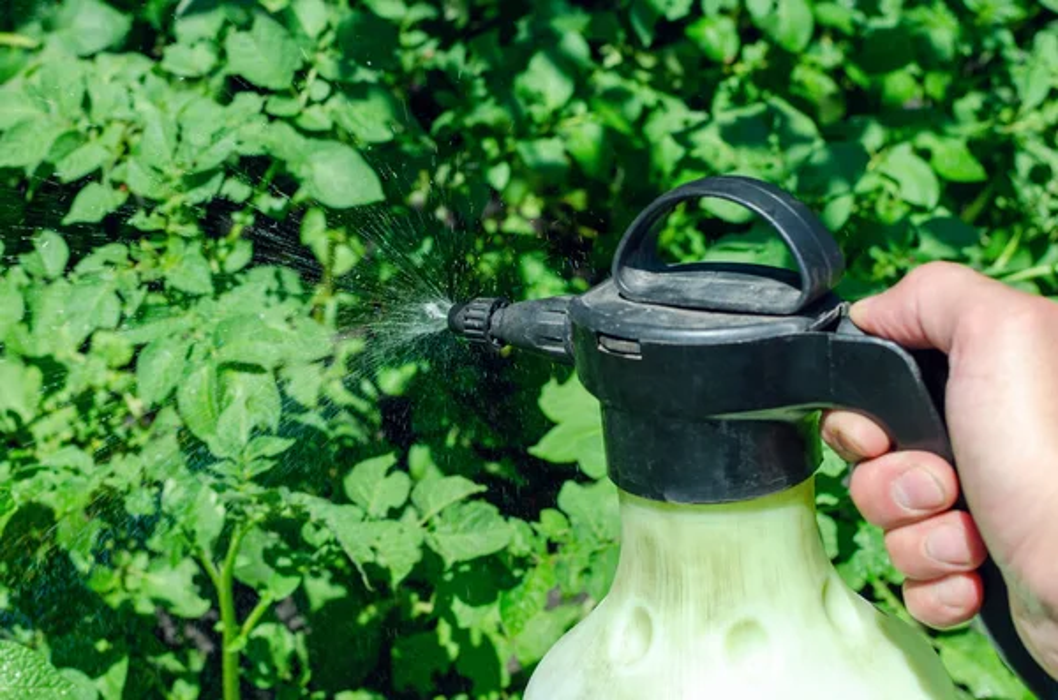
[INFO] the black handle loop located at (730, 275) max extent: 7.6 cm.
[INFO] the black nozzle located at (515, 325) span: 4.5 cm.
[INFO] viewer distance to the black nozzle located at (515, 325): 68.4 cm.
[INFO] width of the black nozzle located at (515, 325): 1.7 cm.
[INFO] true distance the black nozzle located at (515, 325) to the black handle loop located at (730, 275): 9.2 cm.
